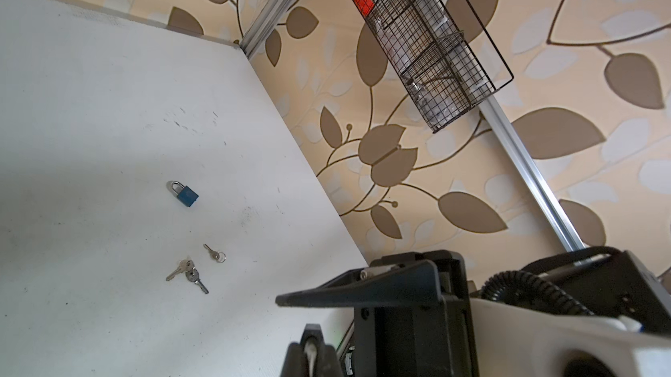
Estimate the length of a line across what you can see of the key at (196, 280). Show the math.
Physical size ≈ 4.0 cm
Opposite edges: (189, 270), (206, 294)
Size in pixels = √((206 − 189)² + (294 − 270)²) = 29 px
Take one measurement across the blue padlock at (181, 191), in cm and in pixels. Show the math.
Physical size ≈ 4.6 cm
Opposite edges: (171, 183), (194, 202)
Size in pixels = √((194 − 171)² + (202 − 183)²) = 30 px
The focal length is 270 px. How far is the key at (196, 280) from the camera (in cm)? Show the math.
Depth = focal length × physical size / size in pixels = 270 × 4.0 / 29 = 37.2 cm
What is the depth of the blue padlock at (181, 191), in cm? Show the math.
Depth = focal length × physical size / size in pixels = 270 × 4.6 / 30 = 41.4 cm
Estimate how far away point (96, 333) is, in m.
0.282
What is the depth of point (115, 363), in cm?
28.3
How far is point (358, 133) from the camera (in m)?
0.723
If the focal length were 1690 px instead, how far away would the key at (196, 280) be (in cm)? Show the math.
Depth = focal length × physical size / size in pixels = 1690 × 4.0 / 29 = 233.1 cm
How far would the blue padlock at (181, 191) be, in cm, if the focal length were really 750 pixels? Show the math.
Depth = focal length × physical size / size in pixels = 750 × 4.6 / 30 = 115.0 cm
